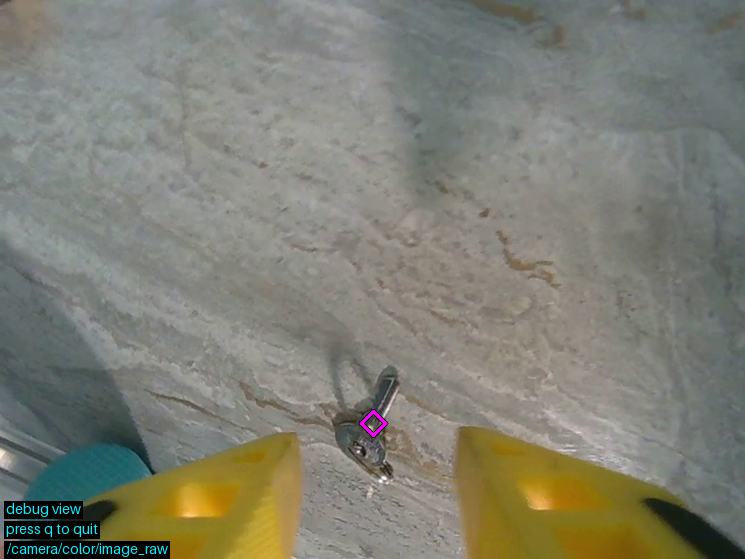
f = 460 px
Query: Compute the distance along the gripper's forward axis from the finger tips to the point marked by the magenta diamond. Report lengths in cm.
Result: 2.7
